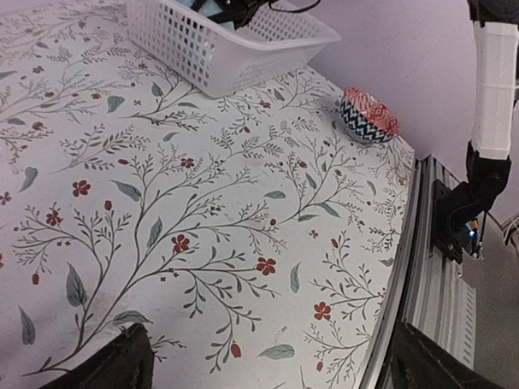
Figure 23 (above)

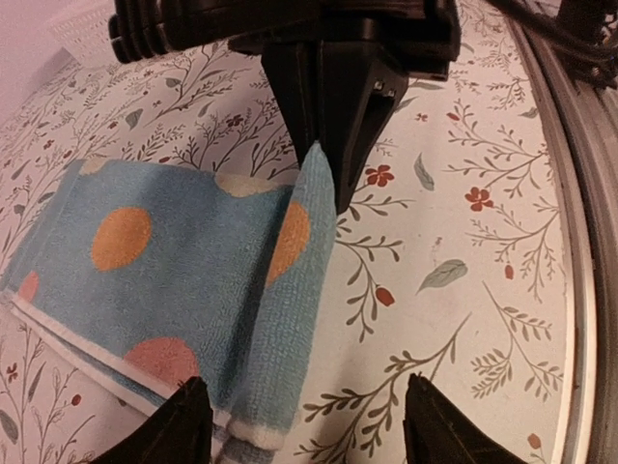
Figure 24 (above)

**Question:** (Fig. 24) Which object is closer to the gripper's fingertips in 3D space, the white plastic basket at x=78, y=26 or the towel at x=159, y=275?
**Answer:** towel

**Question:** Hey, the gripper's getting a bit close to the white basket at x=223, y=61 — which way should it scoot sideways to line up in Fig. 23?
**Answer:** left

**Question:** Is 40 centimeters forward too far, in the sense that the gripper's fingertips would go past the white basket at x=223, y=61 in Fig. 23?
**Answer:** Yes

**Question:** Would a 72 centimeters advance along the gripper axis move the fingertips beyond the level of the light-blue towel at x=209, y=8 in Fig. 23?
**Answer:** Yes

